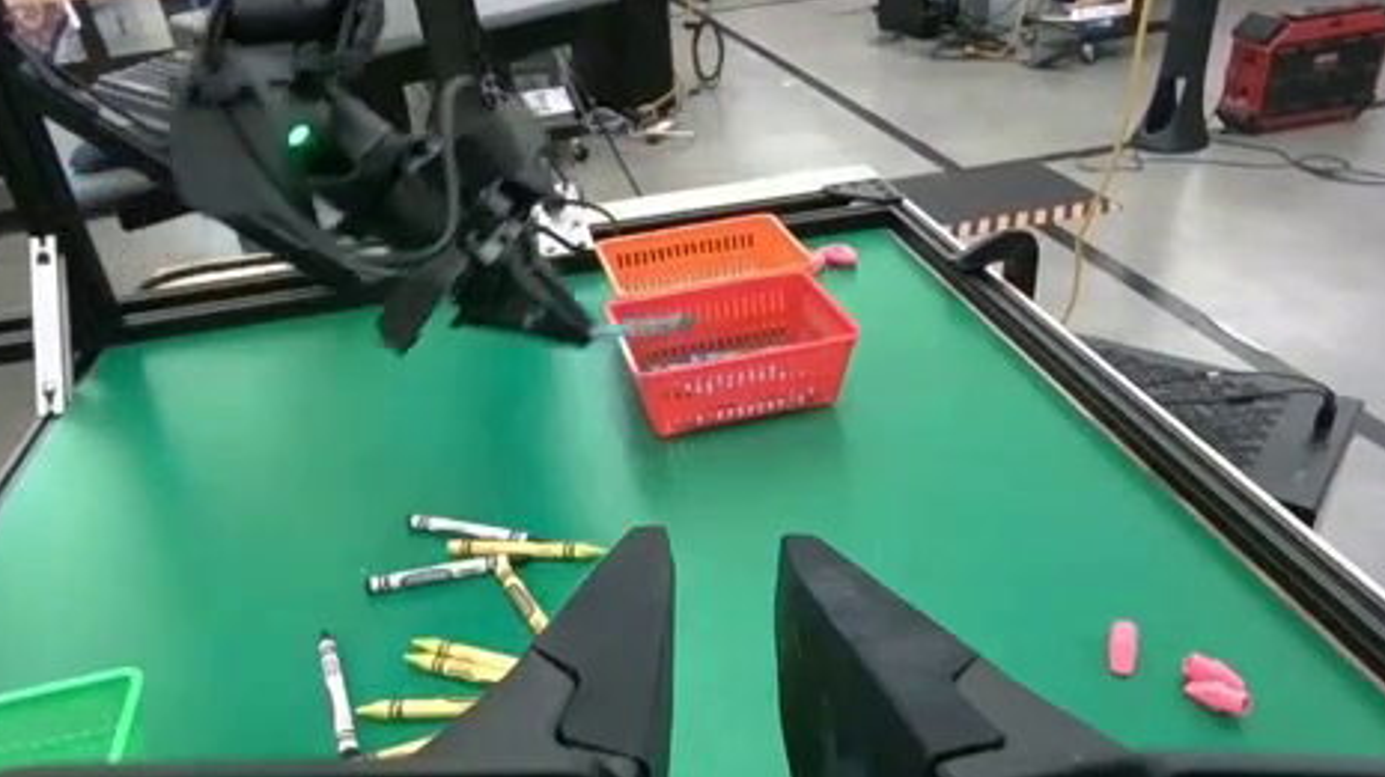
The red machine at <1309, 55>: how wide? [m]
0.50 metres
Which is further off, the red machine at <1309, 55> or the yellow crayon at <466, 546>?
The red machine
